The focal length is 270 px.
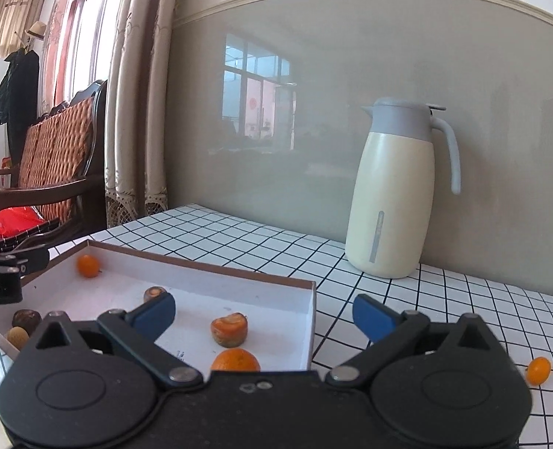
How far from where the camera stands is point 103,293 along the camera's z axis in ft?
0.959

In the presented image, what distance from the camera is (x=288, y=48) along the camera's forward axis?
49.7 centimetres

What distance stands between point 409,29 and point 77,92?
49.77 inches

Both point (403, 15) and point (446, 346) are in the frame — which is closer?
point (446, 346)

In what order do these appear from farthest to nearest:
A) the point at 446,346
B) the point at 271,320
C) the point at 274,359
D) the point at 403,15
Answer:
the point at 403,15 → the point at 271,320 → the point at 274,359 → the point at 446,346

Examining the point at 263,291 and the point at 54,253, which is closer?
the point at 263,291

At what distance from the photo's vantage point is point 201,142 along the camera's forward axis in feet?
2.185

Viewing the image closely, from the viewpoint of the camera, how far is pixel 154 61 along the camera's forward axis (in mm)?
574

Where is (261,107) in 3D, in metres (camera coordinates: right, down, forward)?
(-0.031, -0.256, 0.561)

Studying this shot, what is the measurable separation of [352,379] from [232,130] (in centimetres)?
62.7

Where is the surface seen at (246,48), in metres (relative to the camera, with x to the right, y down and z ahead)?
(-0.066, -0.409, 0.541)

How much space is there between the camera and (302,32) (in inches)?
18.56

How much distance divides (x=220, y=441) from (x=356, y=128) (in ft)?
1.693

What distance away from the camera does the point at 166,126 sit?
2.352 feet

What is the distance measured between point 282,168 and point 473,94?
1.366 feet

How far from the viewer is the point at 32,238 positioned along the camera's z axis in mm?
590

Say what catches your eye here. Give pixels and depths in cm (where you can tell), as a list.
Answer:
- shallow white box [271, 285]: 30.2 cm
- cream thermos jug [395, 190]: 36.3 cm
- loose small orange [538, 370]

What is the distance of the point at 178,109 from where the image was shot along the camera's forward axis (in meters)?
0.682
